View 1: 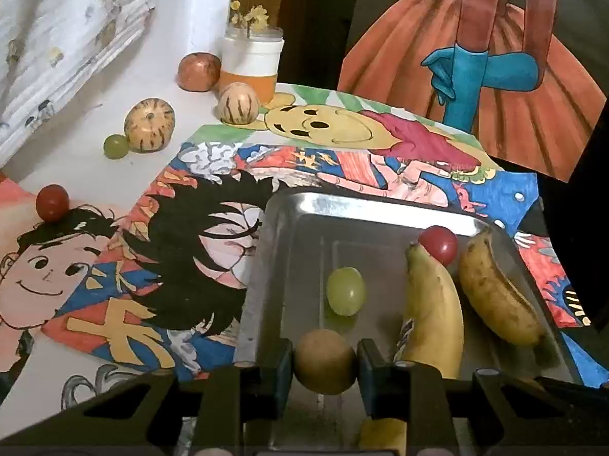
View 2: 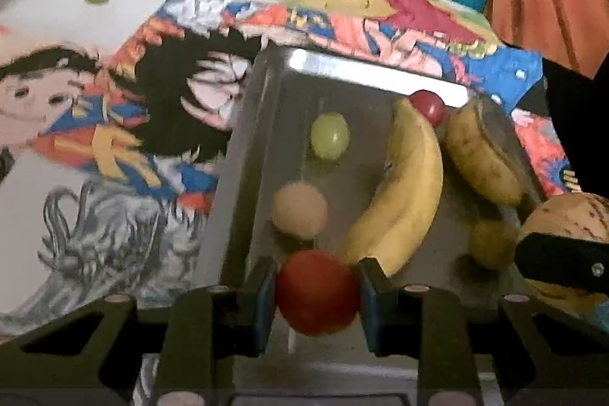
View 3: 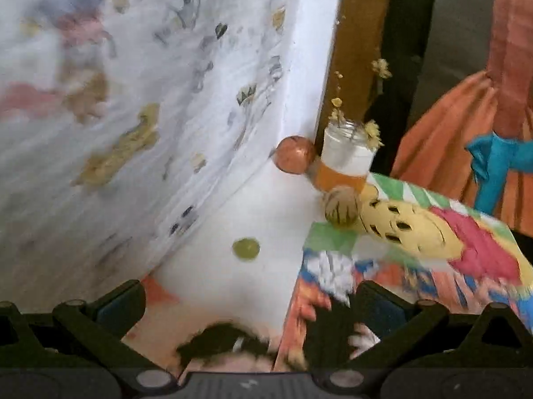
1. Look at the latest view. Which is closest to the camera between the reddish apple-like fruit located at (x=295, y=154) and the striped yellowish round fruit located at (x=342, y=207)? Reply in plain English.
Out of the reddish apple-like fruit located at (x=295, y=154) and the striped yellowish round fruit located at (x=342, y=207), closest to the camera is the striped yellowish round fruit.
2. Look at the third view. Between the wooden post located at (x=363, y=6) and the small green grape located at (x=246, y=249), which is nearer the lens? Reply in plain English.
Depth-wise, of the small green grape located at (x=246, y=249) and the wooden post located at (x=363, y=6), the nearer is the small green grape.
